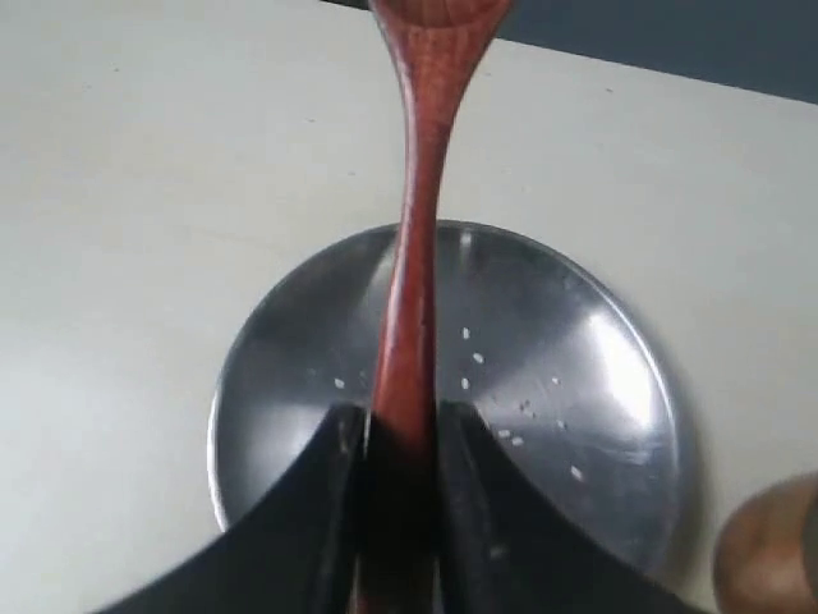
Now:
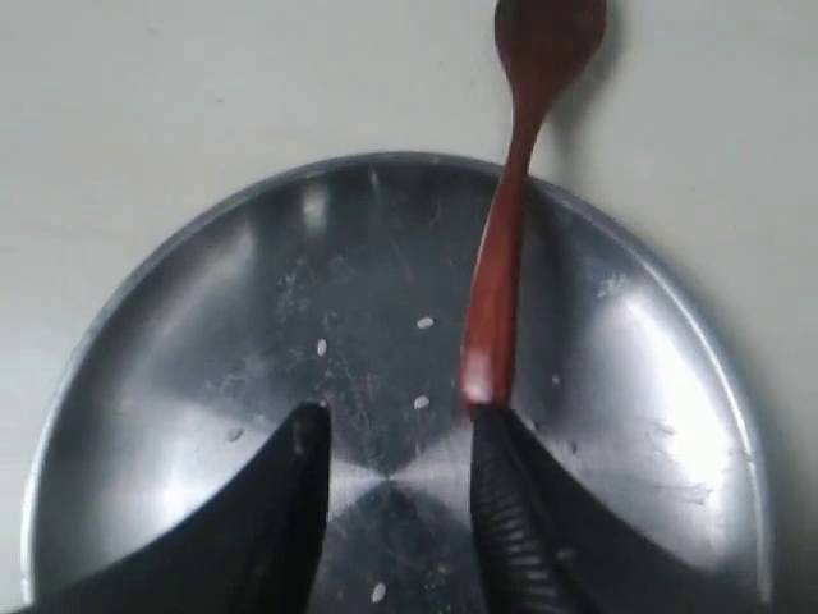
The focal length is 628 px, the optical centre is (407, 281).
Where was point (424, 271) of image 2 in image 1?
[476, 300]
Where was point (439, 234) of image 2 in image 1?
[488, 277]
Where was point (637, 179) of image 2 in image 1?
[620, 262]
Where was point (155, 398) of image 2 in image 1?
[295, 353]
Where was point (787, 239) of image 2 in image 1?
[713, 313]
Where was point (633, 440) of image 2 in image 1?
[598, 420]
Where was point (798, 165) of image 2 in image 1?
[726, 268]
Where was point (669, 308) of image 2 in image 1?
[630, 342]
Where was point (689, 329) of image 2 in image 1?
[641, 355]
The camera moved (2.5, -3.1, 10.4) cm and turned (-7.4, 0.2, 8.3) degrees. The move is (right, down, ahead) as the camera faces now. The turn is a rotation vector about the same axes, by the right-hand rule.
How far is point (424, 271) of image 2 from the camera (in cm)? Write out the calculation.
In image 1: (476, 300)
Lens distortion: small
With the camera's turn undone = (476, 300) rotated by (7.4, -0.2, -8.3) degrees = (470, 209)
Disparity in y = 209 - 271 = -62 px
Pixels from centre = 209 - 281 = -72 px
Depth = (focal length · move down - pixels from centre · move ahead) / disparity = (628 · (-3.1) - (-72) · 10.4) / (-62) = (-1946.8 - (-748.8)) / (-62) = -1198 / (-62) = 19.3 cm
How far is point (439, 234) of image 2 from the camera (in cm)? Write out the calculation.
In image 1: (488, 277)
Lens distortion: small
With the camera's turn undone = (488, 277) rotated by (7.4, -0.2, -8.3) degrees = (479, 184)
Disparity in y = 184 - 234 = -50 px
Pixels from centre = 184 - 281 = -97 px
Depth = (focal length · move down - pixels from centre · move ahead) / disparity = (628 · (-3.1) - (-97) · 10.4) / (-50) = (-1946.8 - (-1008.8)) / (-50) = -938 / (-50) = 18.8 cm
